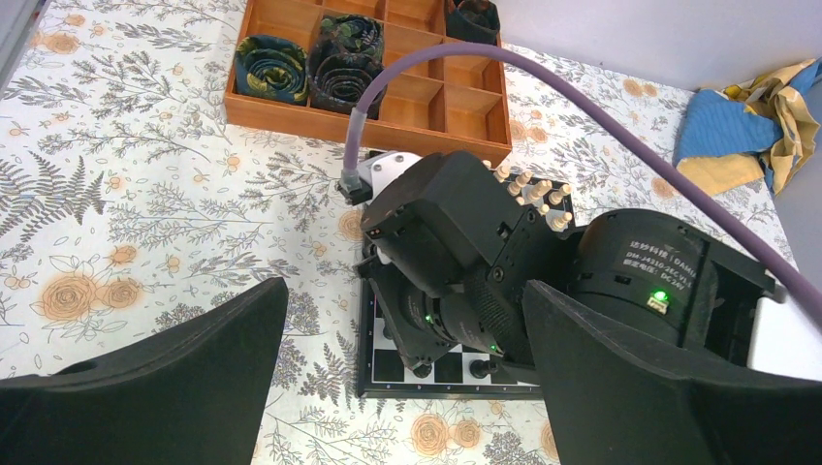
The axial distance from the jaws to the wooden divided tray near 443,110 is 15.1 in.
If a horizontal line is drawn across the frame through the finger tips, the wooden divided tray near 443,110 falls above it.
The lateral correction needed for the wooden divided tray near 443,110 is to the right.
